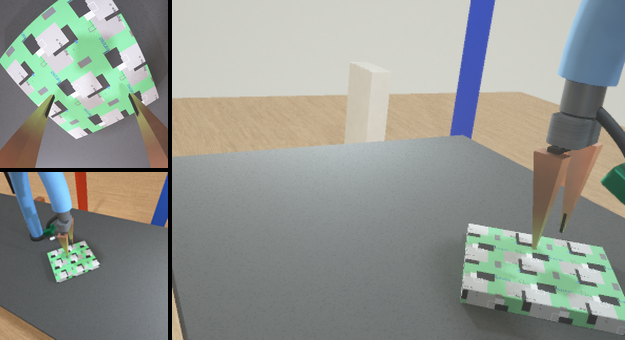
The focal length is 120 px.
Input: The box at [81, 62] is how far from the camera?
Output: 5.5 inches.
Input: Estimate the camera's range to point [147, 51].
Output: 5.8 inches.
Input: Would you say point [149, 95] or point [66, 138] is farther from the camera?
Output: Point [66, 138].
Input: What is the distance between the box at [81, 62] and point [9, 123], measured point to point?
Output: 9.4 inches.
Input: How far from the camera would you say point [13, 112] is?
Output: 8.4 inches.
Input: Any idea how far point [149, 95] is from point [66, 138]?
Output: 7.8 inches.
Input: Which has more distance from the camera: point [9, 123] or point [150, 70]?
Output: Point [9, 123].
